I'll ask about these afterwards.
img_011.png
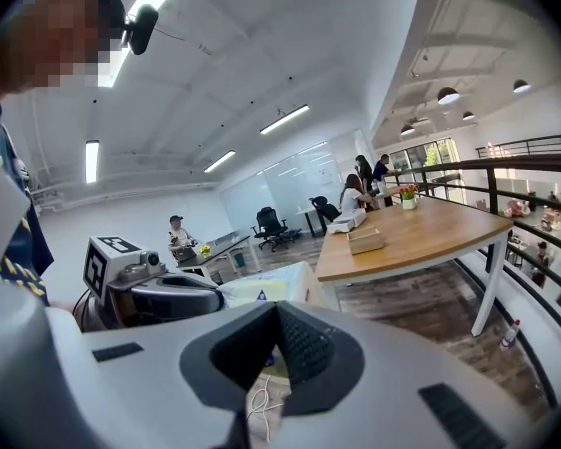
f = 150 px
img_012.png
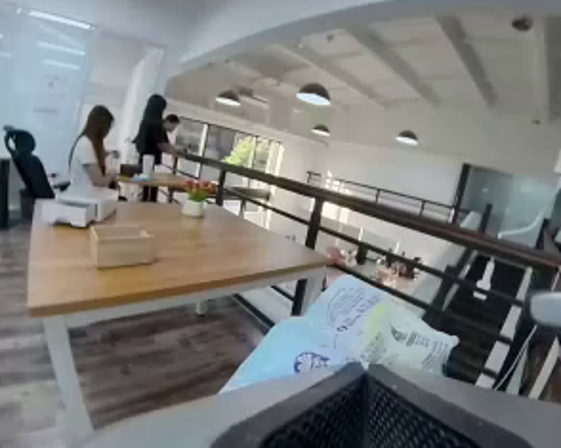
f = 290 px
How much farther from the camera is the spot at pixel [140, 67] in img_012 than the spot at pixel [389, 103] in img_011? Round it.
6 ft
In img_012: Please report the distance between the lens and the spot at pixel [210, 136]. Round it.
25 ft
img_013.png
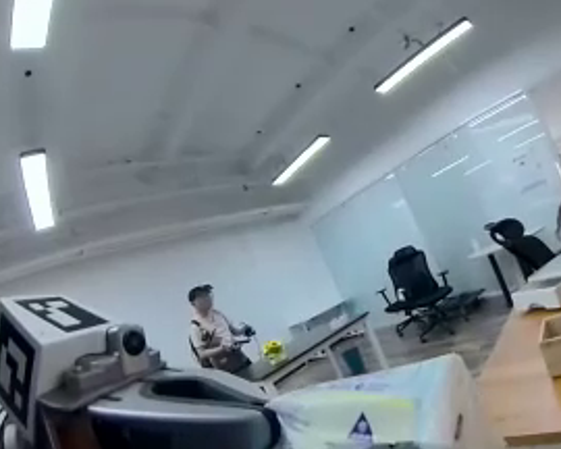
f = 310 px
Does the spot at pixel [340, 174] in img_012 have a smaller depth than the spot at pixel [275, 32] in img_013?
Nope
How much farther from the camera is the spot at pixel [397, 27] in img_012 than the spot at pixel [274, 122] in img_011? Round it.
3 ft
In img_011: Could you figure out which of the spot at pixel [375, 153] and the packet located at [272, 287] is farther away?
The spot at pixel [375, 153]
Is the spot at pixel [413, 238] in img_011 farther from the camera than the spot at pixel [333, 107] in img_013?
Nope
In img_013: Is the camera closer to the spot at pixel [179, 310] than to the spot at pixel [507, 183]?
Nope
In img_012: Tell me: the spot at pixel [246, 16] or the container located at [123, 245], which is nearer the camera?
The container located at [123, 245]
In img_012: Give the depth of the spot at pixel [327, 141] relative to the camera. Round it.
27 ft
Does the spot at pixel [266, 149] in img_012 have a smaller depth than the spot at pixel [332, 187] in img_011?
Nope
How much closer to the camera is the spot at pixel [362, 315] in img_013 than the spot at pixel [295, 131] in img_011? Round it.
5 ft
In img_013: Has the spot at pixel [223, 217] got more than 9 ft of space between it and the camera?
Yep
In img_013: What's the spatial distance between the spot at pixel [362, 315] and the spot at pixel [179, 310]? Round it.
10 ft
